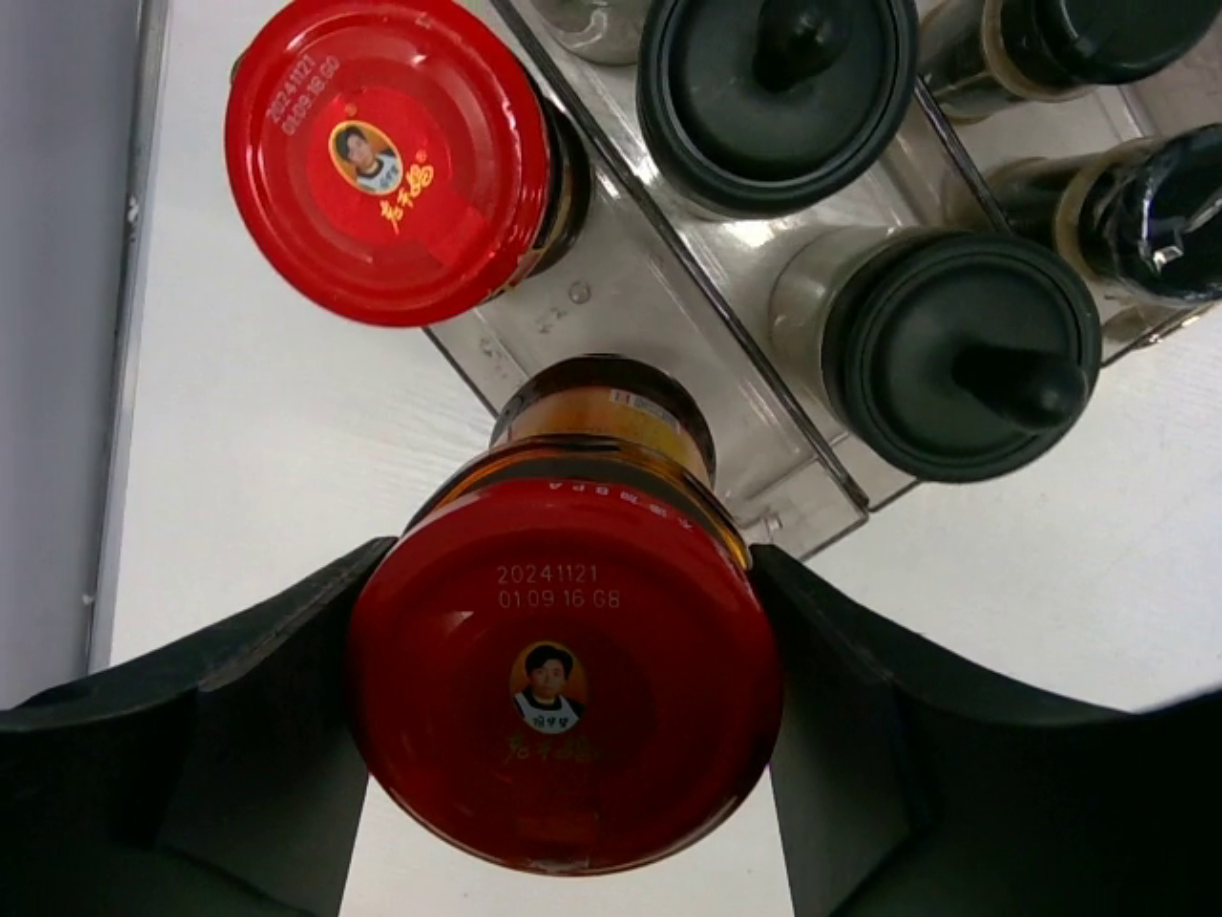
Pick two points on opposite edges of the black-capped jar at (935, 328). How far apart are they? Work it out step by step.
True size ≈ 6.0 cm
Opposite edges: (929, 479), (940, 231)
Apparent size = √((940 − 929)² + (479 − 231)²) = 248 px
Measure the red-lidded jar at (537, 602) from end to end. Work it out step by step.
True size ≈ 6.6 cm
Opposite edges: (489, 451), (623, 867)
Apparent size = √((623 − 489)² + (867 − 451)²) = 437 px
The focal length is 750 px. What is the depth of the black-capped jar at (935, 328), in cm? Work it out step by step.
Distance = focal length × true size ÷ apparent size = 750 × 6.0 ÷ 248 = 18.1 cm
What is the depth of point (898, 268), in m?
0.174
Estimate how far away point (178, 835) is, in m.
0.071
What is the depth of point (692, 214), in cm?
27.5
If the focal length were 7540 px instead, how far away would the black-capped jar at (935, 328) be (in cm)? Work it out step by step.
Distance = focal length × true size ÷ apparent size = 7540 × 6.0 ÷ 248 = 182.4 cm
